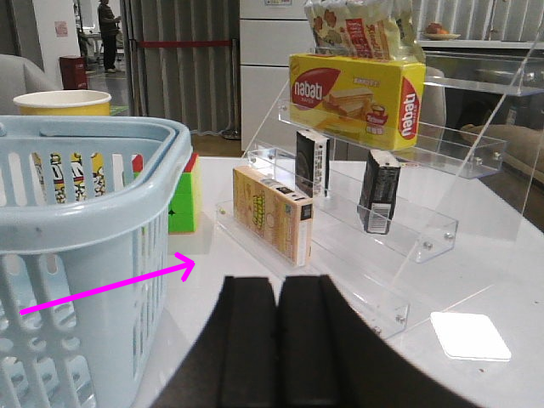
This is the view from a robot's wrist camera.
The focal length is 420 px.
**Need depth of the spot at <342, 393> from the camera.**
7.5 centimetres

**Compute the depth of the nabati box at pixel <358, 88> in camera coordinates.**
47.6 centimetres

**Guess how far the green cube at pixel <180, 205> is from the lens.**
57.0 centimetres

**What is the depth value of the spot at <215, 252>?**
53.8 centimetres

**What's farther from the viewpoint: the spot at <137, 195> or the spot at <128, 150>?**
the spot at <128, 150>

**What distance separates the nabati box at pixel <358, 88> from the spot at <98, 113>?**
32.8 centimetres

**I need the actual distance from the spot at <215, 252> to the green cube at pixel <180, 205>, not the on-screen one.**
8.5 centimetres

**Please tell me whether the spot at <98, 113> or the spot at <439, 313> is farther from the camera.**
the spot at <98, 113>

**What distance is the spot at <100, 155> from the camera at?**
40.4 centimetres

